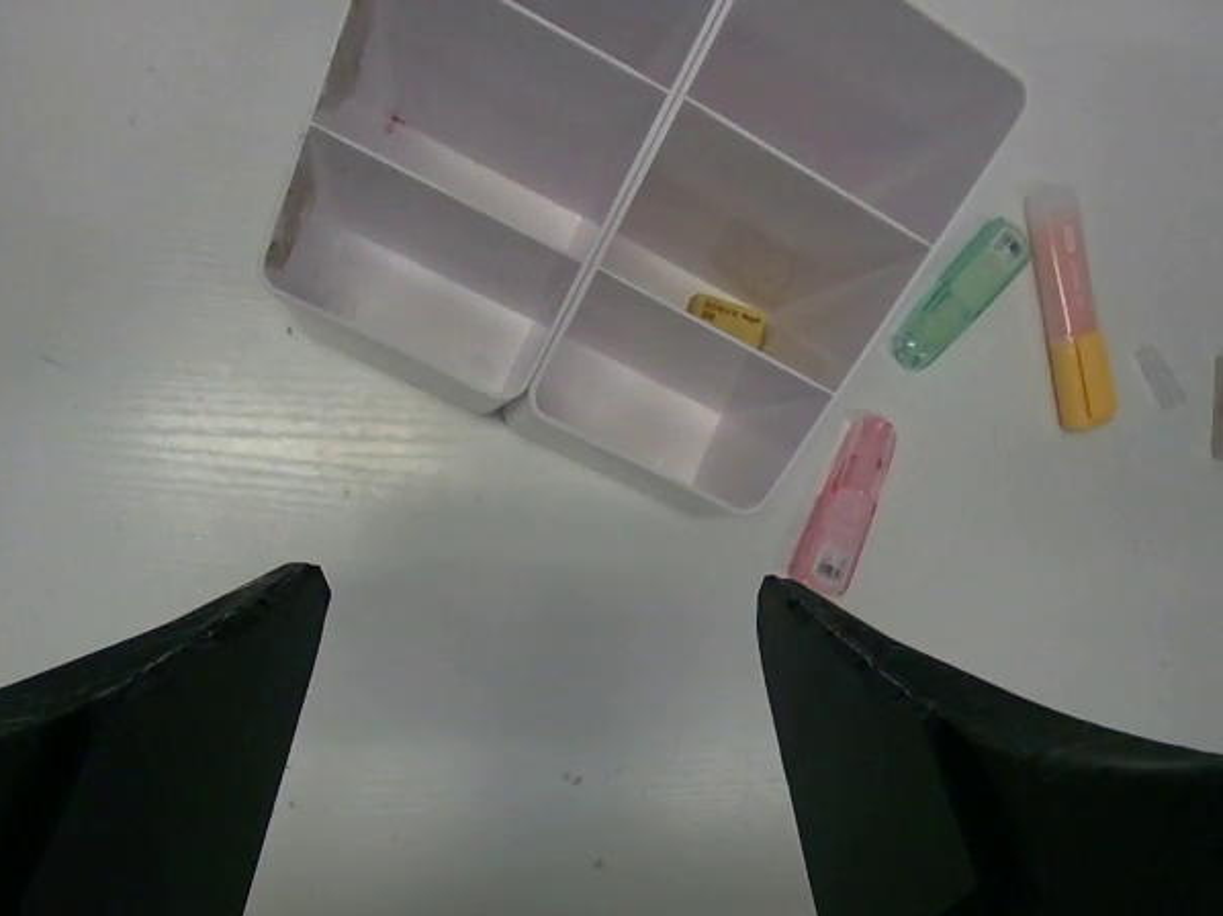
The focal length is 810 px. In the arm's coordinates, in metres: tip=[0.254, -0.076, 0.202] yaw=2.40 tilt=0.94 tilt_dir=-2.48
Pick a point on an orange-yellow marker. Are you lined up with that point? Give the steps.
Orange-yellow marker: at (1080, 356)
Where the gripper would land if lowered vertically: (454, 556)
Error right in the picture ≈ 0.292 m
Error up in the picture ≈ 0.096 m
Picture right, in the arm's axes = (cos(yaw), sin(yaw)) = (cos(2.40), sin(2.40)) = (-0.737, 0.675)
Picture up, in the arm's axes = (-sin(yaw), cos(yaw)) = (-0.675, -0.737)
Move = error right × picture right + error up × picture up = 0.292 × (-0.737, 0.675) + 0.096 × (-0.675, -0.737) = (-0.280, 0.126) m
Goal = tip + move = (0.254, -0.076) + (-0.280, 0.126) = (-0.026, 0.050) m
Length of the move = √((-0.280)² + 0.126²) = 0.307 m
Lined up (within 0.02 m)? 0.307 ≥ 0.02, so no
